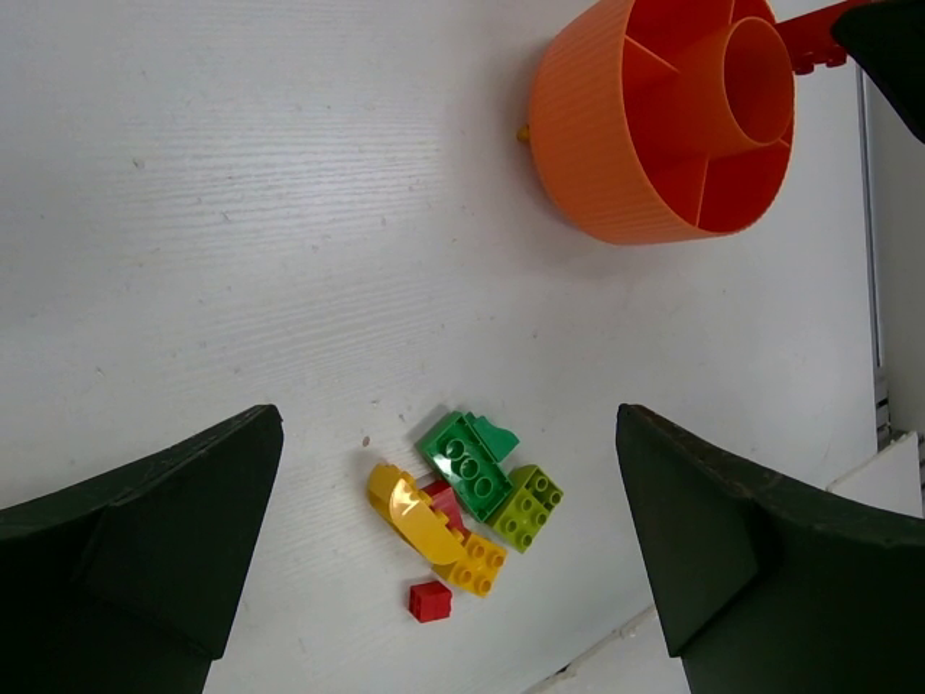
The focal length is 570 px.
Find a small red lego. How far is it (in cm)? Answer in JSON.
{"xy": [428, 603], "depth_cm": 32.3}
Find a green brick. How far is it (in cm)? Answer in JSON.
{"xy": [454, 447], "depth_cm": 33.2}
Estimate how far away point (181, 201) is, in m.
0.258
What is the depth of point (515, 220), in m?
0.352
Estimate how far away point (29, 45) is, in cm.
22.7
